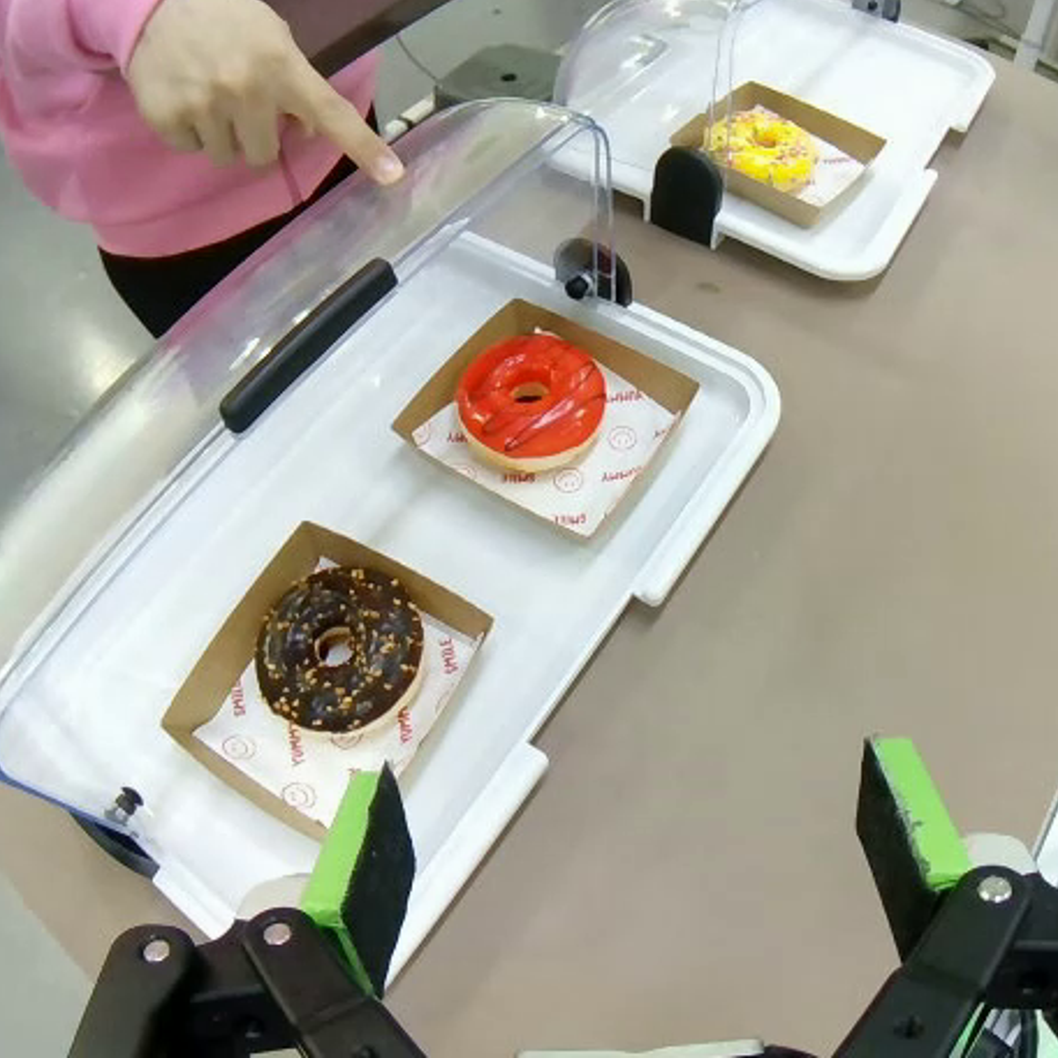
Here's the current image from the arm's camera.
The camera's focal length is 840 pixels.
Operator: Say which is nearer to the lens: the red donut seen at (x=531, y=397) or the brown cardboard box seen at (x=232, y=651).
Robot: brown cardboard box
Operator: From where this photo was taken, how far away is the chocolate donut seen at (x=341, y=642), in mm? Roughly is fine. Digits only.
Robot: 431
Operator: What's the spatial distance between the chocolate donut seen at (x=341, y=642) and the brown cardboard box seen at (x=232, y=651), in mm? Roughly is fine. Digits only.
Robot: 62
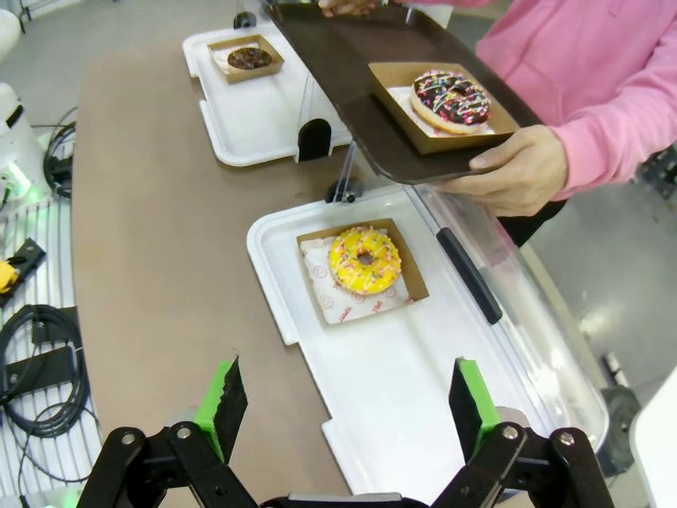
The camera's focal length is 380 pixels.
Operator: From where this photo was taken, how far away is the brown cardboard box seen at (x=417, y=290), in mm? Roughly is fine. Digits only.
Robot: 492
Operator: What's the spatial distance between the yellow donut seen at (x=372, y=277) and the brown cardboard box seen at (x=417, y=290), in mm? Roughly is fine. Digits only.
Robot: 63
